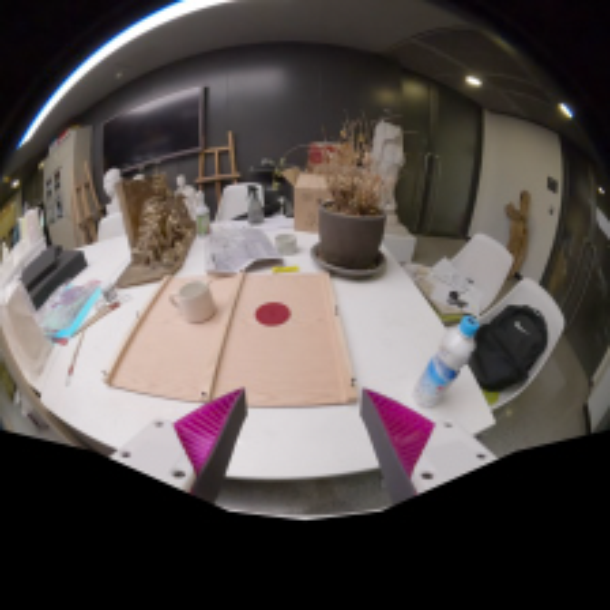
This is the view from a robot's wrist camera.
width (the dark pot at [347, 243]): 19.3 centimetres.
